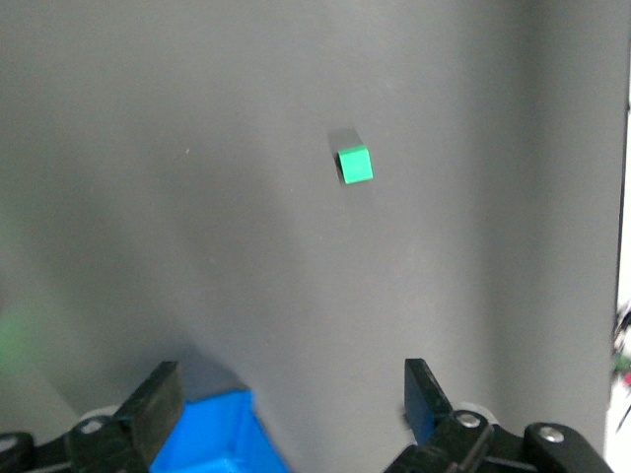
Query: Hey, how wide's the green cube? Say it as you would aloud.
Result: Three centimetres
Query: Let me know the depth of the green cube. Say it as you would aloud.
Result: Forty-seven centimetres
